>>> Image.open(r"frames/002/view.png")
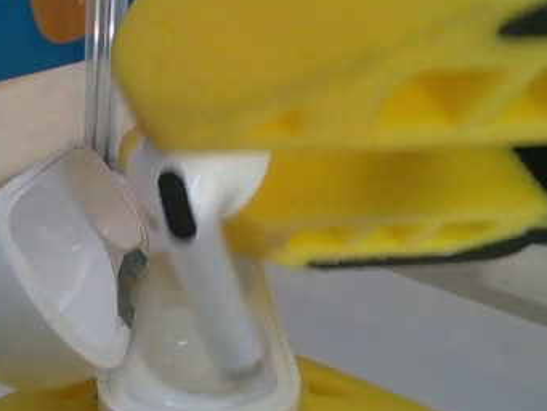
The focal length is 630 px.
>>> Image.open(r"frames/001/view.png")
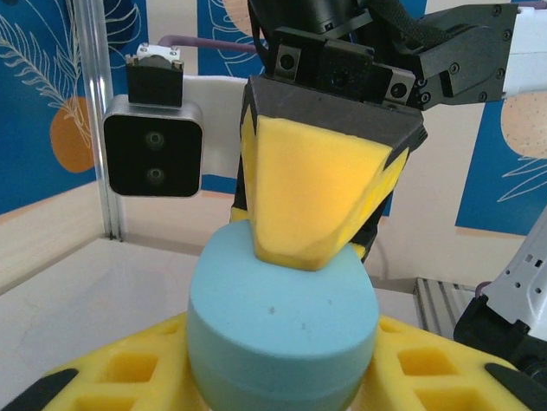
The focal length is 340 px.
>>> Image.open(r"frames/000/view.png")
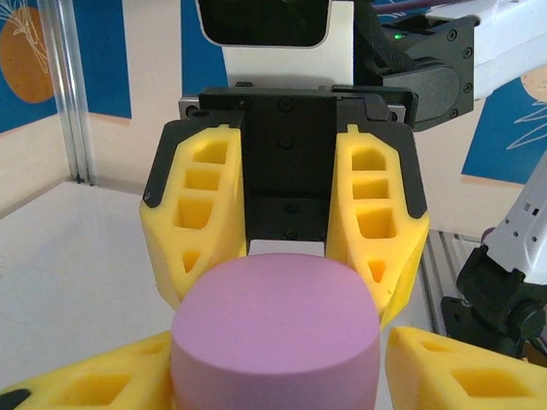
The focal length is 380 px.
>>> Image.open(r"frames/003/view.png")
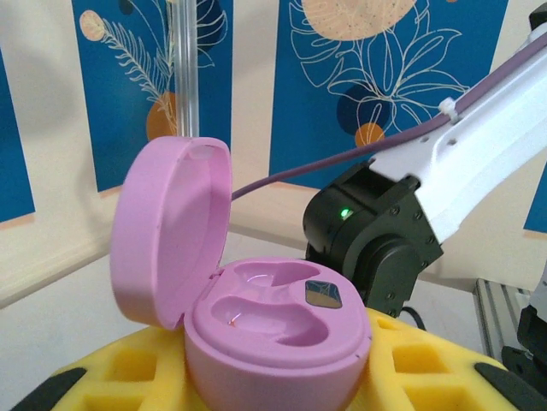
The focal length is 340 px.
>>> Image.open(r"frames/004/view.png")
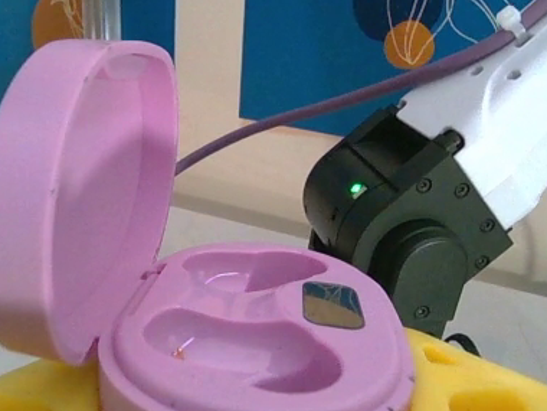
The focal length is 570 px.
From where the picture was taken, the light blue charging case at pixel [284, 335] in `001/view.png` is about 0.062 m away.
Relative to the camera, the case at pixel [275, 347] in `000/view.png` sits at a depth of 0.062 m.
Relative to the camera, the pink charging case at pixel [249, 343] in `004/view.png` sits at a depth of 0.078 m.
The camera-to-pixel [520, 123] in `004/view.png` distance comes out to 0.227 m.
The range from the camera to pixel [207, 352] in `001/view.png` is 0.063 m.
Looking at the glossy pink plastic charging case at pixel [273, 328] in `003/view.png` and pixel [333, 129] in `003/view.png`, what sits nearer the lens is the glossy pink plastic charging case at pixel [273, 328] in `003/view.png`.
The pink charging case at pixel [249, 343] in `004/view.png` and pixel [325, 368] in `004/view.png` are 0.011 m apart.
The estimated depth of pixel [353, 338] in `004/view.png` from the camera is 0.076 m.
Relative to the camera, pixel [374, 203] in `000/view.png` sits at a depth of 0.109 m.
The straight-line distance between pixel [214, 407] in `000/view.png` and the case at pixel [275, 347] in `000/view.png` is 0.014 m.
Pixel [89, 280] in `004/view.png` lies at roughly 0.085 m from the camera.
